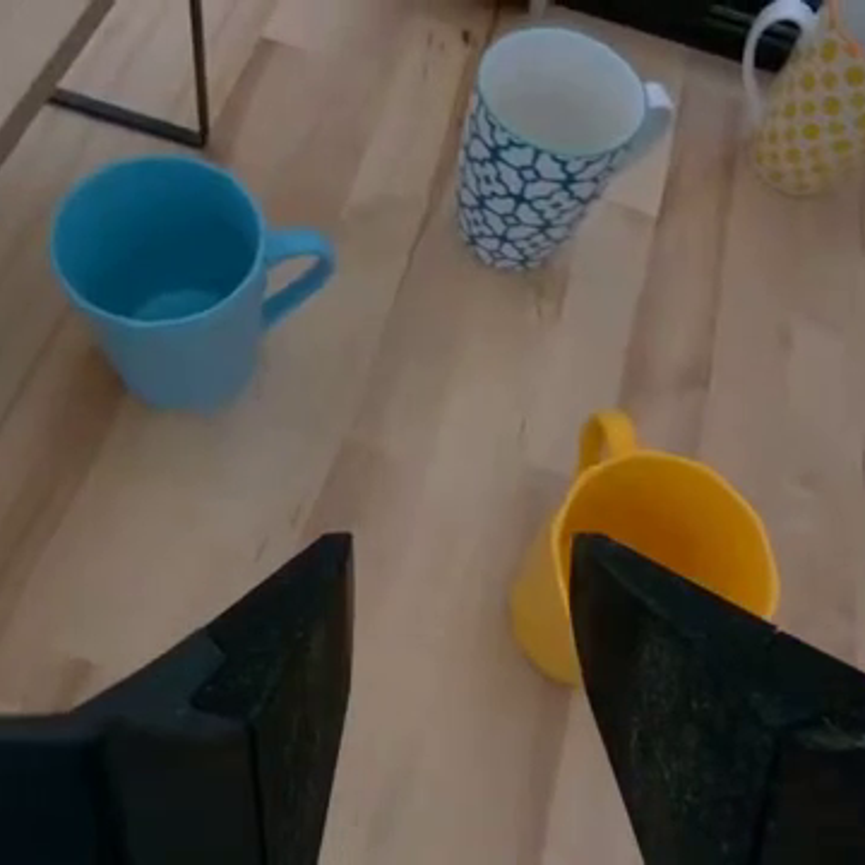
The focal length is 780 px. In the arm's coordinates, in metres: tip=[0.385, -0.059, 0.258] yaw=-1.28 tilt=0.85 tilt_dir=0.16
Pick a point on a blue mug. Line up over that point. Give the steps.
Blue mug: pixel (164, 243)
Going straight down, the gripper lands at: (338, 766)
Offset right in the image ~ -0.097 m
Offset up in the image ~ 0.224 m
Image right, in the arm's axes = (cos(yaw), sin(yaw)) = (cos(-1.28), sin(-1.28)) = (0.287, -0.958)
Image up, in the arm's axes = (-sin(yaw), cos(yaw)) = (0.958, 0.287)
Move = offset right * image right + offset up * image up = -0.097 * (0.287, -0.958) + 0.224 * (0.958, 0.287) = (0.187, 0.157) m
Target = tip + move = (0.385, -0.059) + (0.187, 0.157) = (0.572, 0.098) m
Length of the move = sqrt(0.187**2 + 0.157**2) = 0.244 m
Lined up before moving (within 0.02 m)? 0.244 >= 0.02, so no
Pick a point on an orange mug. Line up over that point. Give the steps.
Orange mug: pixel (649, 500)
Going straight down, the gripper lands at: (338, 766)
Offset right in the image ~ 0.121 m
Offset up in the image ~ 0.097 m
Image right, in the arm's axes = (cos(yaw), sin(yaw)) = (cos(-1.28), sin(-1.28)) = (0.287, -0.958)
Image up, in the arm's axes = (-sin(yaw), cos(yaw)) = (0.958, 0.287)
Move = offset right * image right + offset up * image up = 0.121 * (0.287, -0.958) + 0.097 * (0.958, 0.287) = (0.128, -0.088) m
Target = tip + move = (0.385, -0.059) + (0.128, -0.088) = (0.513, -0.147) m
Length of the move = sqrt(0.128**2 + (-0.088)**2) = 0.155 m
Lined up before moving (within 0.02 m)? 0.155 >= 0.02, so no
